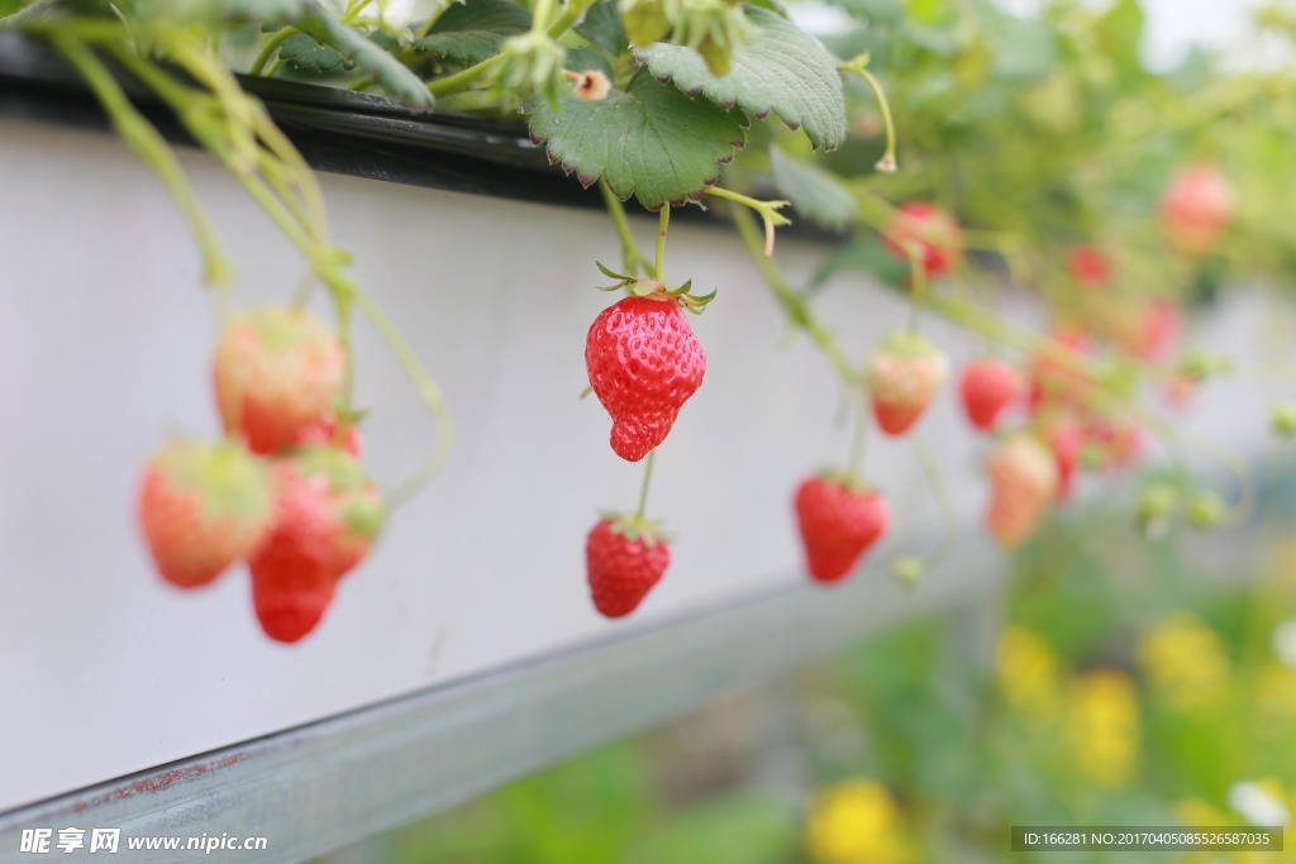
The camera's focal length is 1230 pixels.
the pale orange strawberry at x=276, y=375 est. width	0.032 metres
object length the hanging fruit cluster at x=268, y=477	0.071 metres
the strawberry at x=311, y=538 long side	0.045 metres
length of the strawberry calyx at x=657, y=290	0.035 metres
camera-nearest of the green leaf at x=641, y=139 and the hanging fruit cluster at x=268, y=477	the hanging fruit cluster
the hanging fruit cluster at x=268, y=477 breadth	0.050 metres
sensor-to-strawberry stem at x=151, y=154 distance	0.263 metres
